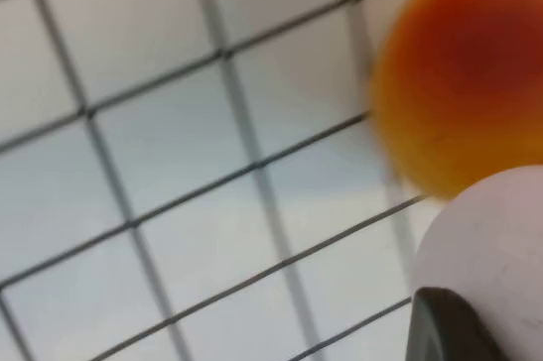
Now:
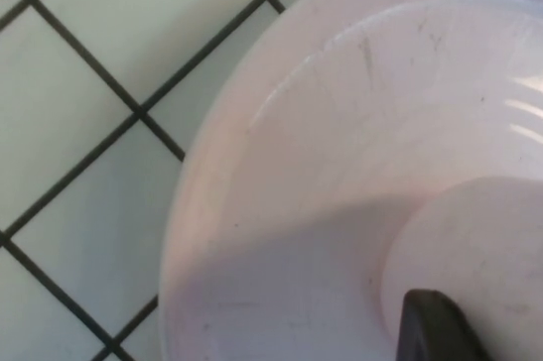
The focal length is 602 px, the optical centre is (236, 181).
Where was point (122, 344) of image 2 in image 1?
out of view
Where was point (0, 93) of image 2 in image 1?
out of view
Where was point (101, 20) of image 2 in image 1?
out of view
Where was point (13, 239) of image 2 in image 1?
out of view
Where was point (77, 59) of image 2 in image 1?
out of view
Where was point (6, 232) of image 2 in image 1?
out of view
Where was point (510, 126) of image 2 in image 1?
out of view
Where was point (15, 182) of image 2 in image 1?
out of view
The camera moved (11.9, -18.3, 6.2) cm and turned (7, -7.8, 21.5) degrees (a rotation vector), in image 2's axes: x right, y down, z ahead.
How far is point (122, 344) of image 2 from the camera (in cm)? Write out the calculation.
In image 1: out of view, so can't triangulate
Estimated depth ≈ 17.0 cm
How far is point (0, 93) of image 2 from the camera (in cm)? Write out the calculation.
In image 1: out of view, so can't triangulate
Estimated depth ≈ 16.6 cm
